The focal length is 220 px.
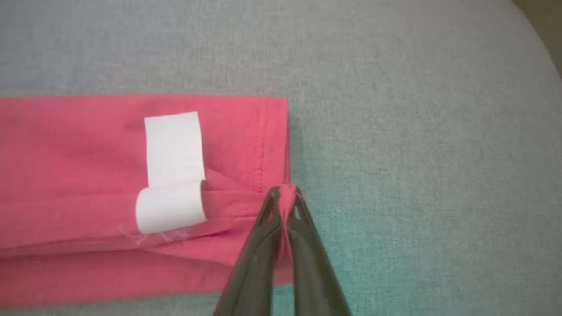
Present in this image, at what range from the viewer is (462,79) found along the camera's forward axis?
0.170 meters

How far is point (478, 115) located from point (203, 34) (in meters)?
0.217

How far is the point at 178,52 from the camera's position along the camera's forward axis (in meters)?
0.151

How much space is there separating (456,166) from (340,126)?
85 millimetres

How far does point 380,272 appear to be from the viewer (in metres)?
0.124

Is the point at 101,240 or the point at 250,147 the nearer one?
the point at 101,240

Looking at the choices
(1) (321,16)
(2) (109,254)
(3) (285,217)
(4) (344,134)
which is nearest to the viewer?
(3) (285,217)

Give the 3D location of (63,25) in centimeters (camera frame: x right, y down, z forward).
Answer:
(-16.7, -11.5, 15.3)

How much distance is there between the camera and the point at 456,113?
0.522 ft

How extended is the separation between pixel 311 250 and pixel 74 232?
9.8 centimetres

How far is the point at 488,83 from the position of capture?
0.173 metres

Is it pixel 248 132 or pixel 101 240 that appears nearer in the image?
pixel 101 240

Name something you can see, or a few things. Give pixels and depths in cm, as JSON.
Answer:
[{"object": "white label", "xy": [173, 149], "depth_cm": 10.1}]

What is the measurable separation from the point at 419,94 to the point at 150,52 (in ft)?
0.648

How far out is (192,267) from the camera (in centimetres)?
10.6

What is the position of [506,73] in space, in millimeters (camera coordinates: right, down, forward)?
(199, -91, 181)

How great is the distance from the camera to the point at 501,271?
0.129m

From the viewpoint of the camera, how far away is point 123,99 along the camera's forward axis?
0.117 metres
